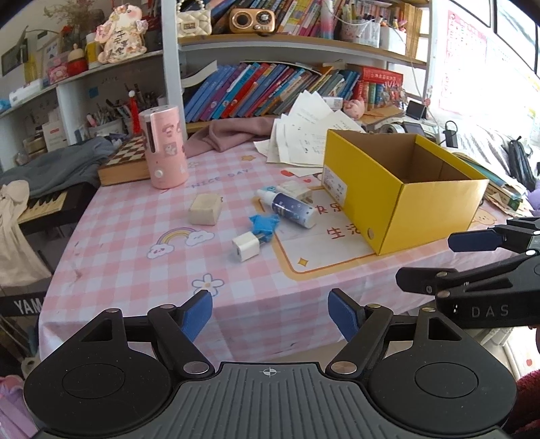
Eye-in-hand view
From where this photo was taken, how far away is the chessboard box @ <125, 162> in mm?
Roughly 497 millimeters.
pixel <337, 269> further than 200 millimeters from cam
Yep.
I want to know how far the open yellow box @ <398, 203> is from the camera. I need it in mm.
Roughly 283 millimeters.
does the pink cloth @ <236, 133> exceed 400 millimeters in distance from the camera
Yep.
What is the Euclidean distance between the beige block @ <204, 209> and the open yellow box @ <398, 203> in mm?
Roughly 278 millimeters.
